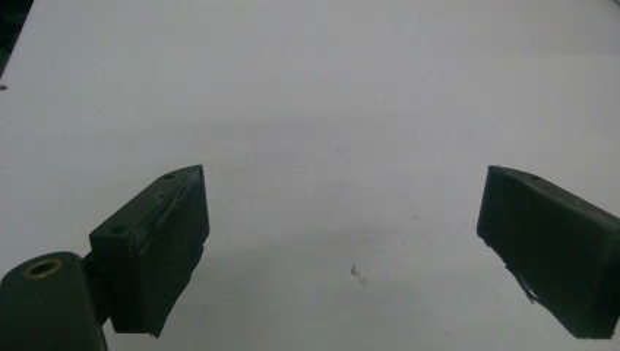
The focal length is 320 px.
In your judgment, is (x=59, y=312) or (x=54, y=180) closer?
(x=59, y=312)

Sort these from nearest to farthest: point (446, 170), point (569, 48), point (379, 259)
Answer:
point (379, 259) < point (446, 170) < point (569, 48)

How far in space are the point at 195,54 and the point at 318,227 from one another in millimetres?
128

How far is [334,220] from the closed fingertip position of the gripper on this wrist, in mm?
31

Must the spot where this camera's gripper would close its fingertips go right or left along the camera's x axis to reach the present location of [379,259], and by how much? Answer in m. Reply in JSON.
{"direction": "right", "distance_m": 0.018}

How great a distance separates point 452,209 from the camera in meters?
0.145

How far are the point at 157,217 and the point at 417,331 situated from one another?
0.326 ft

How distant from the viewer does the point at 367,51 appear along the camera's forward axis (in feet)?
0.663

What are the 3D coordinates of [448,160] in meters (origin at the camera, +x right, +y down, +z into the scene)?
(0.070, -0.008, 0.161)

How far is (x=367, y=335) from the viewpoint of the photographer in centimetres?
11.4

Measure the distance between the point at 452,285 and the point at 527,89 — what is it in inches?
5.69

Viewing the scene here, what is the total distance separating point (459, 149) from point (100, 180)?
0.565 feet

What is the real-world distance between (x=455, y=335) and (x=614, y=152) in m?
0.148

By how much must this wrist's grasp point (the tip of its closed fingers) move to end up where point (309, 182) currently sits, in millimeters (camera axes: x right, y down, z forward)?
(-10, 1, 34)

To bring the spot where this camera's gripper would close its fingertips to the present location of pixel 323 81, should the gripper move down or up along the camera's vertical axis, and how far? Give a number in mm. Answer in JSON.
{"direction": "up", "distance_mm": 57}

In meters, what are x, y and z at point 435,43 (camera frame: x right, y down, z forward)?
(0.085, -0.090, 0.214)

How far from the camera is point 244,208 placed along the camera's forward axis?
13.6cm

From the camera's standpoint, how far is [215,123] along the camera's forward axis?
0.159 metres

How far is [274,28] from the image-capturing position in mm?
206

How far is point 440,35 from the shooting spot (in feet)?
0.722

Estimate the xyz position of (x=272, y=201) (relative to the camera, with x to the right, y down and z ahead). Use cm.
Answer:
(-1.6, 1.1, 13.9)

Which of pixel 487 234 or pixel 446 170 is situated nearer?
pixel 487 234

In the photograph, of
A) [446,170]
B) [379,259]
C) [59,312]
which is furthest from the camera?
[446,170]

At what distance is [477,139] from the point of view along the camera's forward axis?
170 millimetres

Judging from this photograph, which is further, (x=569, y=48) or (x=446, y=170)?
(x=569, y=48)

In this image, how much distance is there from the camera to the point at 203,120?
16.0cm

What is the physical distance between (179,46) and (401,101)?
135 millimetres
